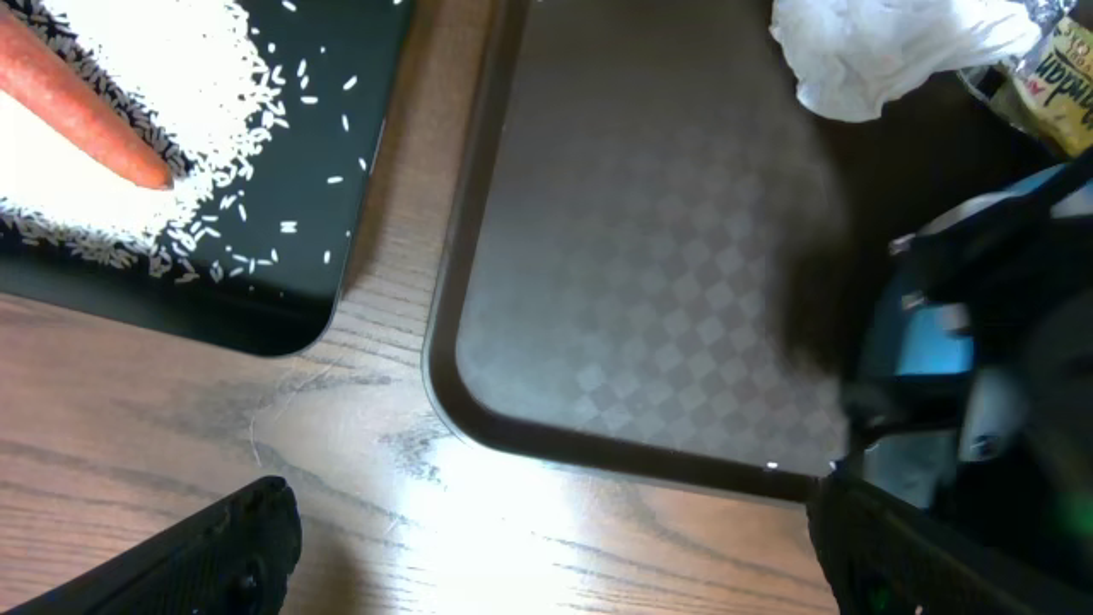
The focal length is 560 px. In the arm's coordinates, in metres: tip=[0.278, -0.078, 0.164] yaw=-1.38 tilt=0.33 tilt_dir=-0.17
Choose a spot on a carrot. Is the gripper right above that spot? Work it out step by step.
Carrot: at (40, 82)
Where the gripper would land: (504, 323)
Gap right in the image ≈ -0.179 m
Gap up in the image ≈ 0.099 m
Image right, in the arm's axes = (cos(yaw), sin(yaw)) = (cos(-1.38), sin(-1.38)) = (0.190, -0.982)
Image up, in the arm's axes = (-sin(yaw), cos(yaw)) = (0.982, 0.190)
Move = gap right × image right + gap up × image up = -0.179 × (0.190, -0.982) + 0.099 × (0.982, 0.190) = (0.063, 0.195) m
New position = tip + move = (0.278, -0.078) + (0.063, 0.195) = (0.341, 0.117) m
Distance to move = √(0.063² + 0.195²) = 0.205 m
Lined up (within 0.02 m)? 0.205 ≥ 0.02, so no
